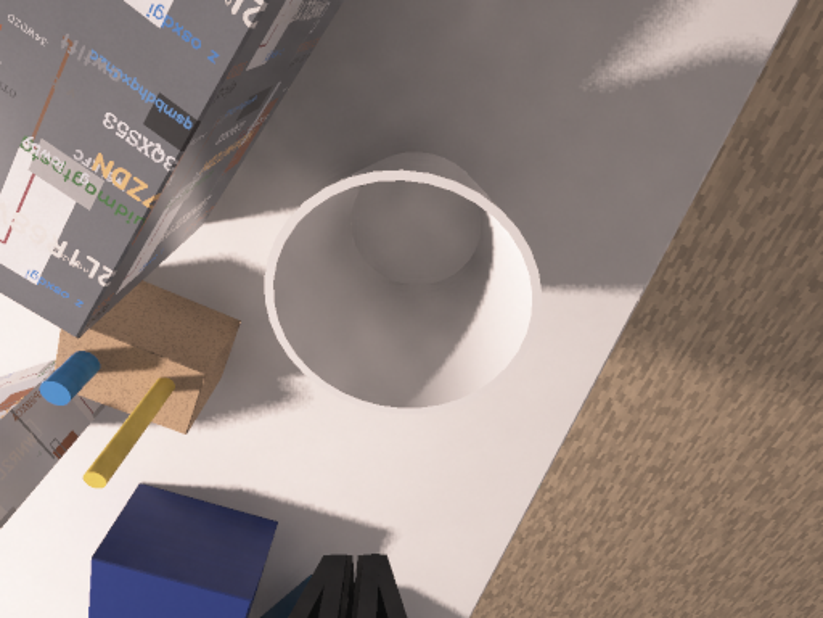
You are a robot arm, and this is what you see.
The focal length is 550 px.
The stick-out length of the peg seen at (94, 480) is 56 mm.
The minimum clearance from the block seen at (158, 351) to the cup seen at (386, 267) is 63 mm.
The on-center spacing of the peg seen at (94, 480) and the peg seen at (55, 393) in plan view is 35 mm.
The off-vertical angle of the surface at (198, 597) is 90°.
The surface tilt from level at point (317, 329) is 79°.
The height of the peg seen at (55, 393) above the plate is 22 mm.
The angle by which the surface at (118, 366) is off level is 0°.
